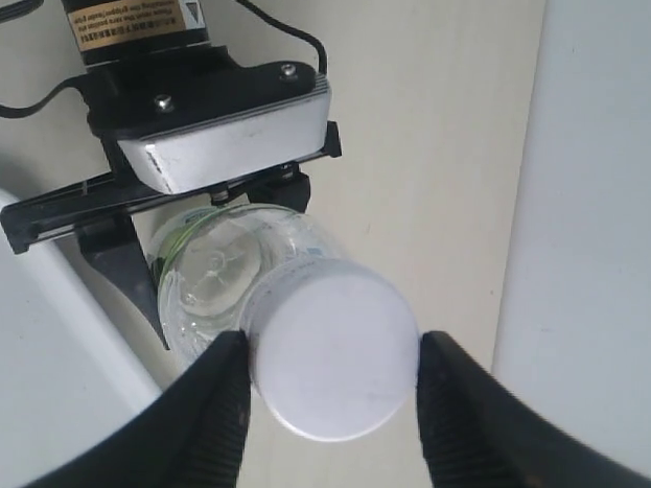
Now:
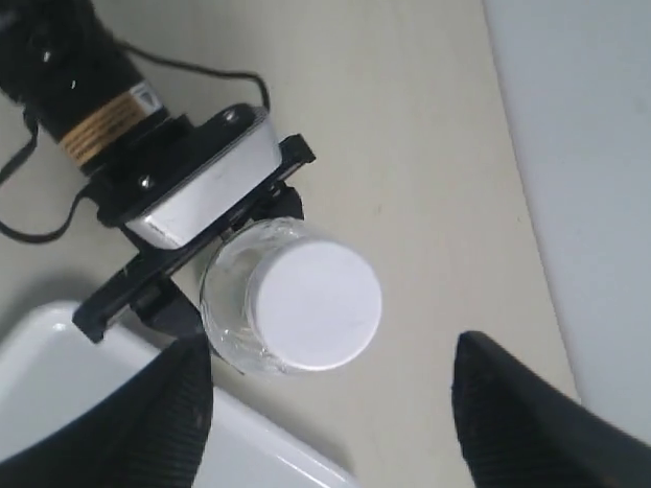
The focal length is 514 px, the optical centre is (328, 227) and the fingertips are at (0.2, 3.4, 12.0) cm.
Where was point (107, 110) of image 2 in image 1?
[142, 2]
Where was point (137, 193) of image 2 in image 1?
[149, 113]
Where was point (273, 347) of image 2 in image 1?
[270, 399]
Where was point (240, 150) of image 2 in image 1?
[287, 115]
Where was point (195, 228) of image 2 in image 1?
[198, 181]
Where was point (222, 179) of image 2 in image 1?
[253, 138]
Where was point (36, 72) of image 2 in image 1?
out of view
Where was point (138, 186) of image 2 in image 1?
[153, 105]
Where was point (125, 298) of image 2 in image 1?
[72, 217]
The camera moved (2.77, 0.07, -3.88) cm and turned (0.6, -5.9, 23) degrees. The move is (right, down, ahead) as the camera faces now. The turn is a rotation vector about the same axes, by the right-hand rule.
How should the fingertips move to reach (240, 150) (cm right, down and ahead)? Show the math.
In image 1: (287, 115)
Lens distortion: small
Corrected for the turn = (287, 115) rotated by (-0.6, 5.9, -23) degrees = (300, 136)
Shift in x = 300 − 240 = 60 px
Pixels from centre = 300 − 328 = -28 px
Depth = (focal length × move right − pixels from centre × move ahead) ÷ shift = (514 × 2.77 − (-28) × (-3.88)) ÷ 60 = (1423.78 − 108.64) ÷ 60 = 1315.14 ÷ 60 = 21.9 cm
Right of the camera = (x − centre x) × depth ÷ focal length = (240 − 328) × 21.9 ÷ 514 = -3.7 cm
Down from the camera = (y − centre y) × depth ÷ focal length = (150 − 227) × 21.9 ÷ 514 = -3.3 cm
Offset = (right, down, depth) − fingertips = (-3.7, -3.3, 21.9) − (0.2, 3.4, 12.0) = (-3.9, -6.7, 9.9) cm
Between the fingers? no
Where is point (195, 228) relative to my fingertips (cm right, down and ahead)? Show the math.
In image 1: (198, 181)
Lens distortion: small
Corrected for the turn = (198, 181) rotated by (-0.6, 5.9, -23) degrees = (245, 230)
Shift in x = 245 − 195 = 50 px
Pixels from centre = 245 − 328 = -83 px
Depth = (focal length × move right − pixels from centre × move ahead) ÷ shift = (514 × 2.77 − (-83) × (-3.88)) ÷ 50 = (1423.78 − 322.04) ÷ 50 = 1101.74 ÷ 50 = 22.0 cm
Right of the camera = (x − centre x) × depth ÷ focal length = (195 − 328) × 22.0 ÷ 514 = -5.7 cm
Down from the camera = (y − centre y) × depth ÷ focal length = (228 − 227) × 22.0 ÷ 514 = 0.0 cm
Offset = (right, down, depth) − fingertips = (-5.7, 0.0, 22.0) − (0.2, 3.4, 12.0) = (-5.9, -3.4, 10.0) cm
Between the fingers? no
